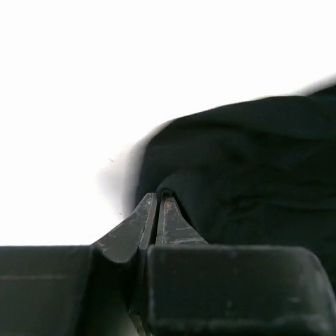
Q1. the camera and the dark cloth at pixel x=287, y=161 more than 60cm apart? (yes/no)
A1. No.

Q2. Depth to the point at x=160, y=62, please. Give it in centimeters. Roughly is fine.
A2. 35cm from the camera.

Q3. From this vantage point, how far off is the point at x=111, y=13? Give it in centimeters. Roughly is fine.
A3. Estimated at 34cm.

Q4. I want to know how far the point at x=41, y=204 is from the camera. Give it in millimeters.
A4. The point at x=41, y=204 sits about 334mm away.

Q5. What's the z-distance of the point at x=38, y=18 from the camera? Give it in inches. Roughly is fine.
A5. Roughly 13in.

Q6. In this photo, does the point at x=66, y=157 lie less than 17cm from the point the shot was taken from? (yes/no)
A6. No.

